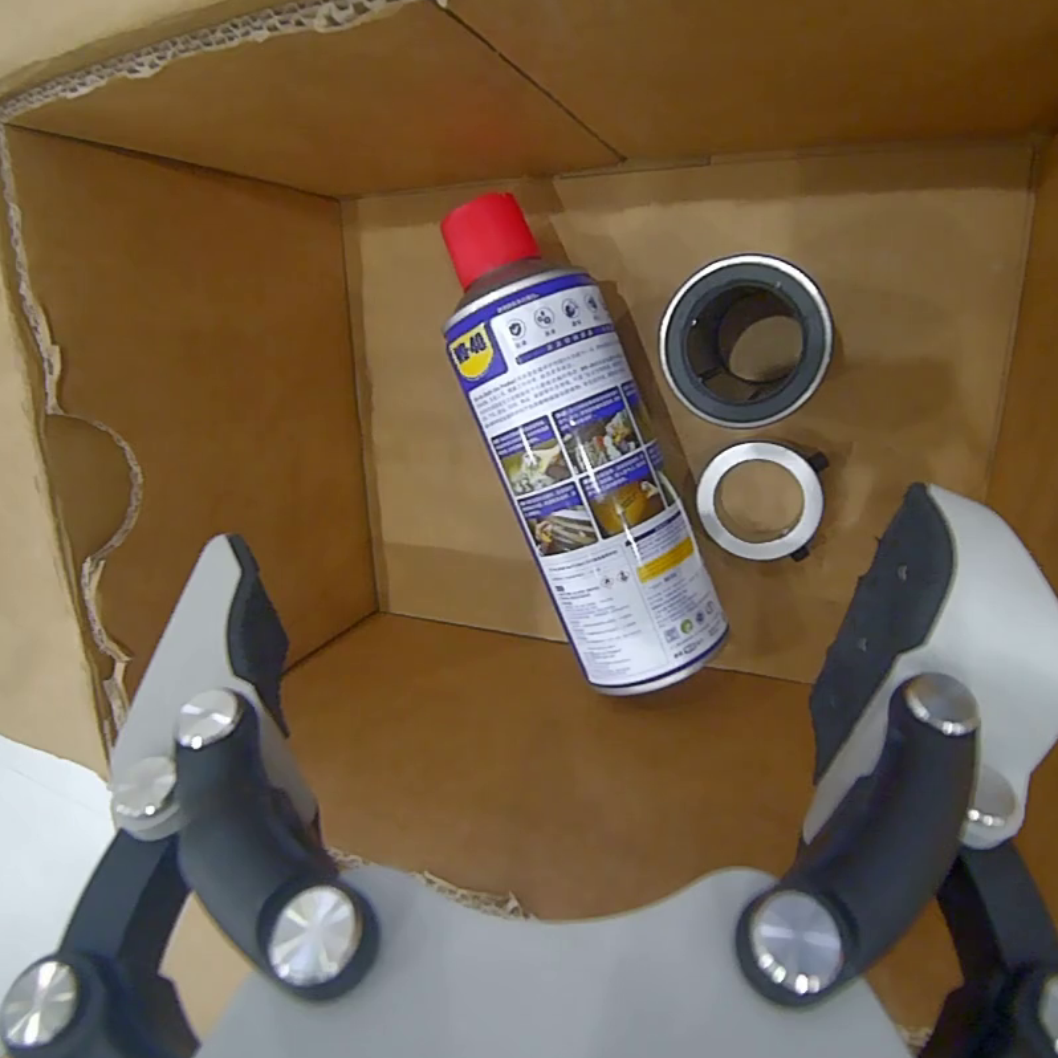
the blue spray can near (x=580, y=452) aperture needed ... 5.8 cm
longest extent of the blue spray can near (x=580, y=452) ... 19.6 cm
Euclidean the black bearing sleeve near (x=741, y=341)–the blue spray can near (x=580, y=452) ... 8.5 cm
